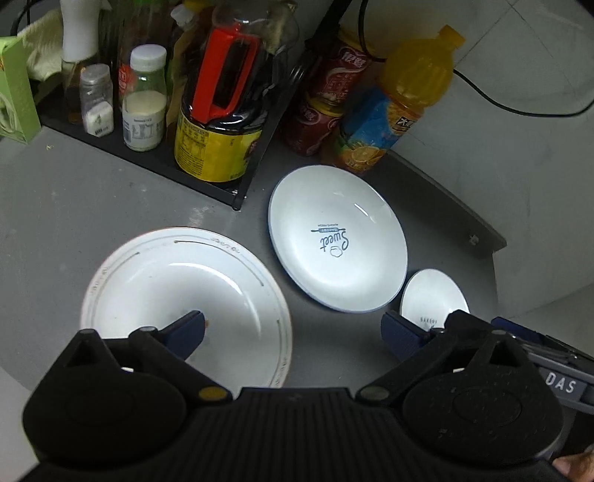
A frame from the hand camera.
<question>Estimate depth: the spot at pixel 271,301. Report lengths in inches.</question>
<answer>Depth: 10.3 inches.</answer>
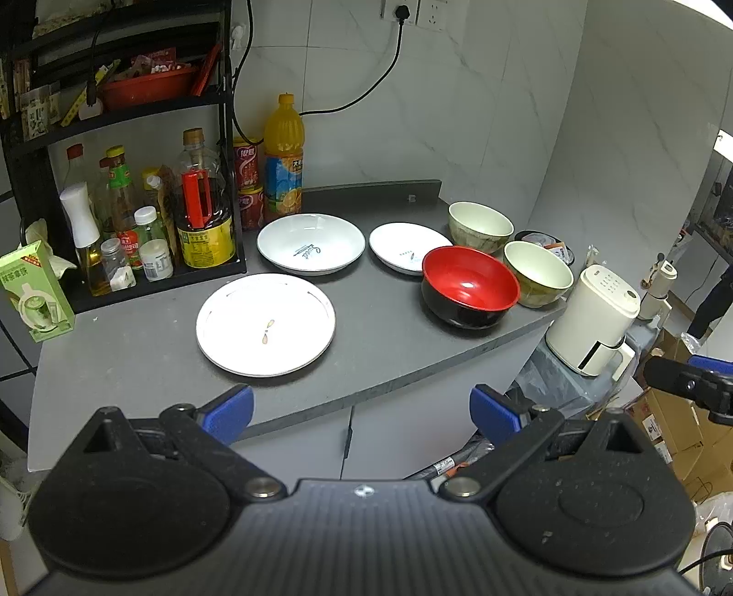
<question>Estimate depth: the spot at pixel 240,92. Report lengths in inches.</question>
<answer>Depth: 20.6 inches.</answer>
